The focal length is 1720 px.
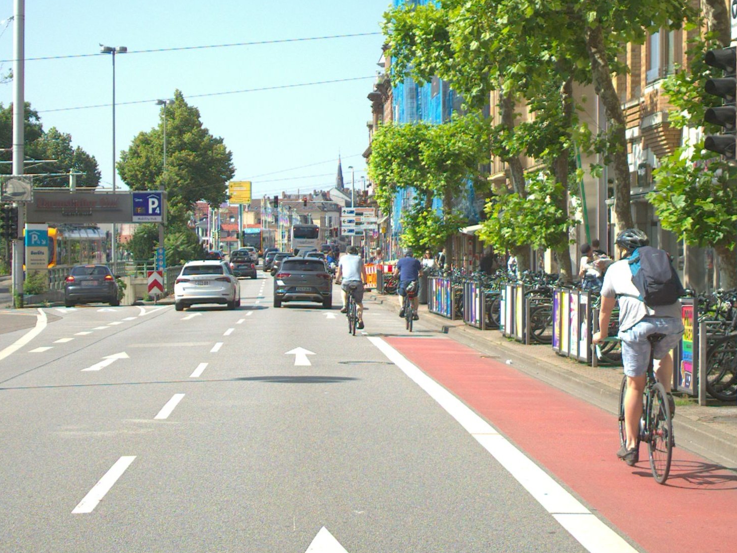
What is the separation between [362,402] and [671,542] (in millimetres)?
8907

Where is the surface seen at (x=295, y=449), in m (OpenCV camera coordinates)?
(-0.58, 1.37, 13.67)

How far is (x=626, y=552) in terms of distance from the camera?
909 cm

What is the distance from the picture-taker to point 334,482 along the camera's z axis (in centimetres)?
1164

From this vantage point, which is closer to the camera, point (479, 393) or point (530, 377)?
point (479, 393)

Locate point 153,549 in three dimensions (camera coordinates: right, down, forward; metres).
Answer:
(-1.13, 1.43, 9.08)

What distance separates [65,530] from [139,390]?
1062cm

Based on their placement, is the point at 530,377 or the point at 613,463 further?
the point at 530,377

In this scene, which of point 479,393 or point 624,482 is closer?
point 624,482

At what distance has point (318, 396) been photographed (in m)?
19.0

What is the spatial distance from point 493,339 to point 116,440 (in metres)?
17.8

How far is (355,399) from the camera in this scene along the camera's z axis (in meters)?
18.7

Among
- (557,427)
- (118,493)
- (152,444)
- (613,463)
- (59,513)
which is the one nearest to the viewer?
(59,513)

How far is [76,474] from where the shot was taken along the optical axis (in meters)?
12.1

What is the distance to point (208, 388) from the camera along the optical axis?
795 inches

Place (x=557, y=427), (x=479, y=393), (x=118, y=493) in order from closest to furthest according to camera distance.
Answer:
(x=118, y=493) → (x=557, y=427) → (x=479, y=393)

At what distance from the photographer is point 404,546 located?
9.16 meters

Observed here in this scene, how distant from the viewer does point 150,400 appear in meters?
18.7

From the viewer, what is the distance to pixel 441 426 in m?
15.7

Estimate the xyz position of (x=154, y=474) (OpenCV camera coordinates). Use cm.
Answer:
(-150, 139, 1210)

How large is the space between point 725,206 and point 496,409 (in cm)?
485

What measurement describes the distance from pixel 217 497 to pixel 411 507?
4.14 feet

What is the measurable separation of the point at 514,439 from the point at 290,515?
4926mm
